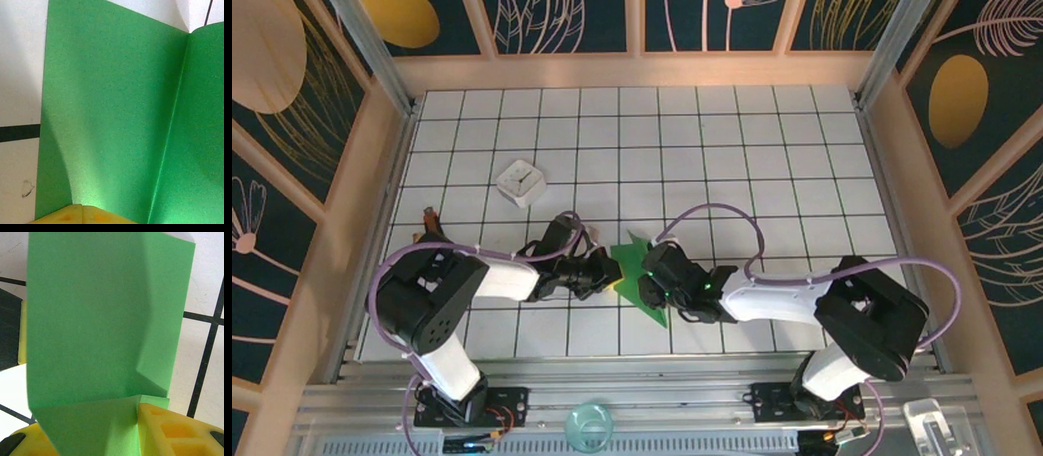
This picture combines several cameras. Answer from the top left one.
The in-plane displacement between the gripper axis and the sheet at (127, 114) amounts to 2 cm to the right and 3 cm up.
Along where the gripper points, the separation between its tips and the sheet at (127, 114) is 2 cm.
